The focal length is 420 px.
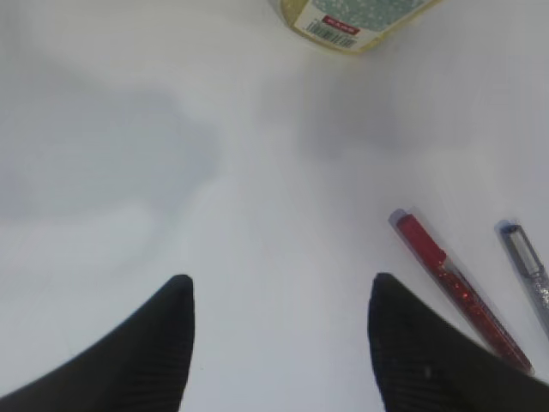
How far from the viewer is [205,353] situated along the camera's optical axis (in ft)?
0.772

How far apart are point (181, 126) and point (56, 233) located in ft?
0.277

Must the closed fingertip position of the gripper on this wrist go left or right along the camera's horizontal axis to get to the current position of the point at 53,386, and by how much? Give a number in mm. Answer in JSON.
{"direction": "left", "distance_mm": 38}

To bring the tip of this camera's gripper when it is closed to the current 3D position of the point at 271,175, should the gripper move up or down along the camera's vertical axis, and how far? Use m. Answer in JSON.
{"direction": "up", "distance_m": 0.041}

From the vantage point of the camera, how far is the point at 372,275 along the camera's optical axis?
9.85 inches

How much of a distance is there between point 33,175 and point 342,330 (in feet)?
0.616

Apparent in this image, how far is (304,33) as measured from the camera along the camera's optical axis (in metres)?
0.220

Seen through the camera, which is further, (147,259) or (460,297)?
(460,297)

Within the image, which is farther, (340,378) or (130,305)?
(340,378)

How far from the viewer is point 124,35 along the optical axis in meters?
0.219

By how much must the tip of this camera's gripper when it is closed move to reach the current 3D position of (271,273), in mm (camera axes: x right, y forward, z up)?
(-4, 119, -14)

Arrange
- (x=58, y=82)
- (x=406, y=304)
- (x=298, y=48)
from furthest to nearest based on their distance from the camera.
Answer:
1. (x=298, y=48)
2. (x=58, y=82)
3. (x=406, y=304)

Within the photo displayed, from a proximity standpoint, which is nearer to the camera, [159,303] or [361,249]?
[159,303]

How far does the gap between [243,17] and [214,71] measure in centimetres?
3.3

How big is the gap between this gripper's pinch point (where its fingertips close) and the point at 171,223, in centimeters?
12.3

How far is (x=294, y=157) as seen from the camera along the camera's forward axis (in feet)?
0.781

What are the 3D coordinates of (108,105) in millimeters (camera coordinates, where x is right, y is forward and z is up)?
(-86, 219, 45)

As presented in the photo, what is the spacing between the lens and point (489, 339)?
258 mm

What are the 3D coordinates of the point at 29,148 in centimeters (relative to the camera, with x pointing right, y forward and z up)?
(-12.3, 21.4, 2.2)

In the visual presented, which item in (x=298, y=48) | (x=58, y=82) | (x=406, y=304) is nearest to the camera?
(x=406, y=304)

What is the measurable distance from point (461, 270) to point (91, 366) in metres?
0.237

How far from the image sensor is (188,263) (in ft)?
0.757

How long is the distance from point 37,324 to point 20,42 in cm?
14.2

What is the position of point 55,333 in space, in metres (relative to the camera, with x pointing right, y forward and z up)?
(-0.114, 0.221, -0.073)

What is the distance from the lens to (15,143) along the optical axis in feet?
0.697

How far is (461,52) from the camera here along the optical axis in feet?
0.826

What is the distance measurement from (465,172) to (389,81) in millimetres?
72
